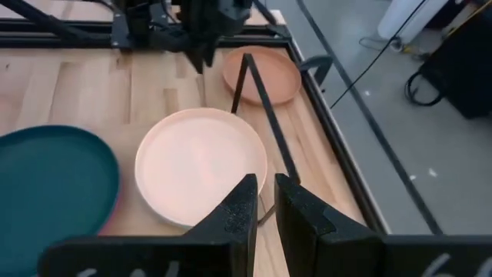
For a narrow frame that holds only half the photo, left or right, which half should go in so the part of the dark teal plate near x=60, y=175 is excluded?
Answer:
right
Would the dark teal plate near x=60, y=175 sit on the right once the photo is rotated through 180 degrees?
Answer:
yes
